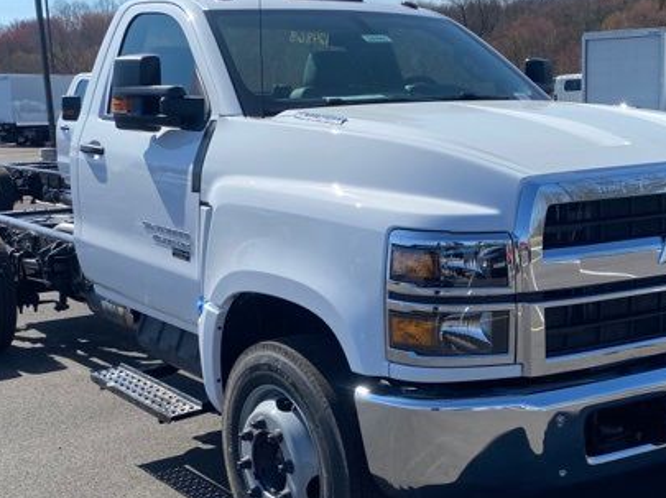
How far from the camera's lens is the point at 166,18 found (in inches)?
199

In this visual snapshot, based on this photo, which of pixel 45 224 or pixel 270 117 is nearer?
pixel 270 117

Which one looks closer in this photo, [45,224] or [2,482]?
[2,482]

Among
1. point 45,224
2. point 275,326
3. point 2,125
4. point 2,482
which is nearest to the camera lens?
point 275,326

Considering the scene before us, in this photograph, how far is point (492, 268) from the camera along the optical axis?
3.17 m

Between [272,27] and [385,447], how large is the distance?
90.6 inches

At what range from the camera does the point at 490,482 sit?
3258 mm

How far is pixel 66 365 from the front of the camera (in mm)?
7277

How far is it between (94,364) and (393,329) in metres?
4.48

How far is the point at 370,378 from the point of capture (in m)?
3.36

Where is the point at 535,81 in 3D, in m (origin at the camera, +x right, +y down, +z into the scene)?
(1.18, -0.98, 6.08)

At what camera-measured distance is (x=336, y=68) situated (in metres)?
4.79

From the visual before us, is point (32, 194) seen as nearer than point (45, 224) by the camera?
No

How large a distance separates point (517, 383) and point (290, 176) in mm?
1160

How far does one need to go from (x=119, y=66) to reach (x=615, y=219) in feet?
7.82

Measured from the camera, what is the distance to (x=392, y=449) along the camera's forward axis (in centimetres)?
329

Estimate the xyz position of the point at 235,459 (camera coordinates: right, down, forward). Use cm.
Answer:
(-38, 82, 408)

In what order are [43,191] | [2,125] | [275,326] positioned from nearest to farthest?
[275,326], [43,191], [2,125]

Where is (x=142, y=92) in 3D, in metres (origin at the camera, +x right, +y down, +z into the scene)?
(-0.79, -0.65, 4.39)

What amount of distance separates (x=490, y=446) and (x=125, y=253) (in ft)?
8.40

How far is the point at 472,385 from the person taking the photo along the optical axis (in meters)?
3.26

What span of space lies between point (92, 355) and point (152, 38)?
309 centimetres

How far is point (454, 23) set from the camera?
575 centimetres
